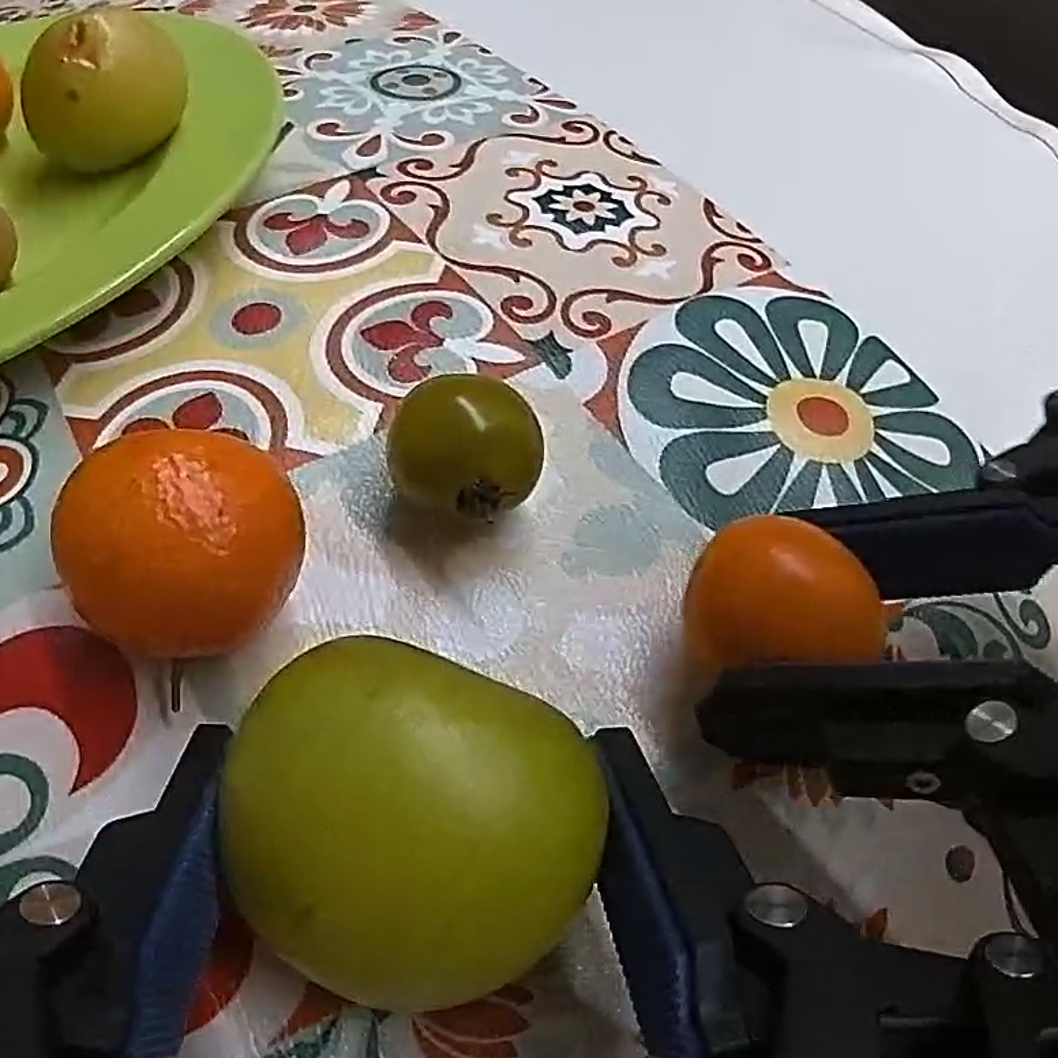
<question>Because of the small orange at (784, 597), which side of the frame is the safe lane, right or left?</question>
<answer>left</answer>
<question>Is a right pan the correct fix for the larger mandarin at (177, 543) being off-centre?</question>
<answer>no</answer>
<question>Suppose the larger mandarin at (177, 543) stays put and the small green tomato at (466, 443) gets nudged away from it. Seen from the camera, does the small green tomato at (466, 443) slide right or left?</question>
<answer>right</answer>
